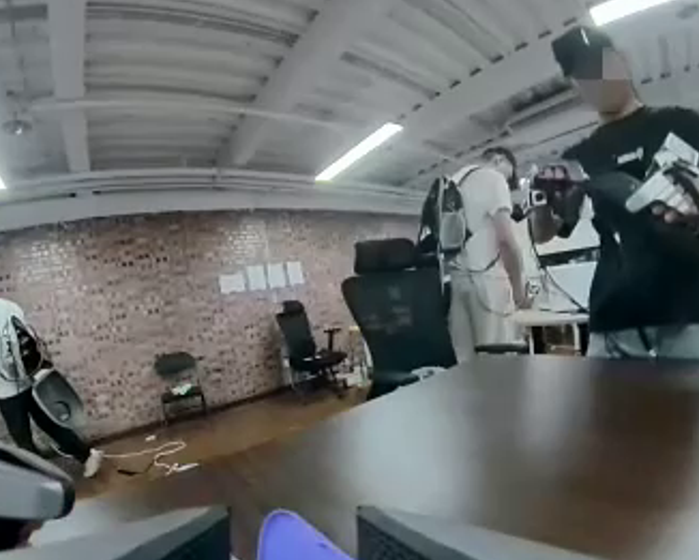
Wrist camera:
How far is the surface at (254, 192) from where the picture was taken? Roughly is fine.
Seen from the camera, the surface at (254, 192) lies at a depth of 3.89 m.

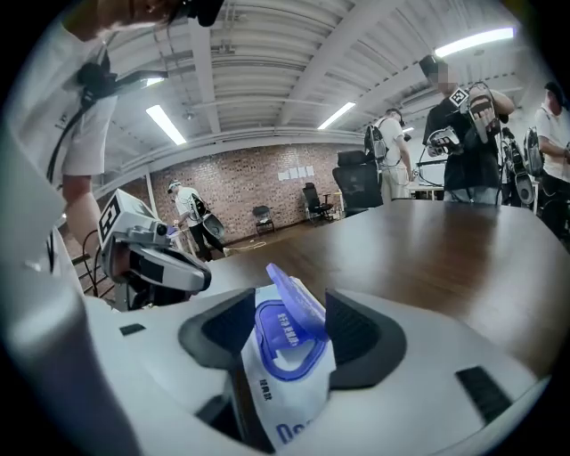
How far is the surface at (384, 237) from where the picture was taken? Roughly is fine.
Seen from the camera, the surface at (384, 237) lies at a depth of 0.32 m.

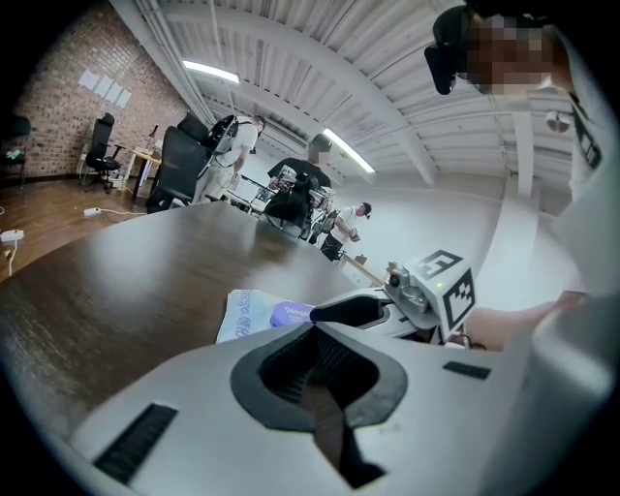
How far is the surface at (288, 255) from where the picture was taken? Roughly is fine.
Seen from the camera, the surface at (288, 255) lies at a depth of 0.57 m.

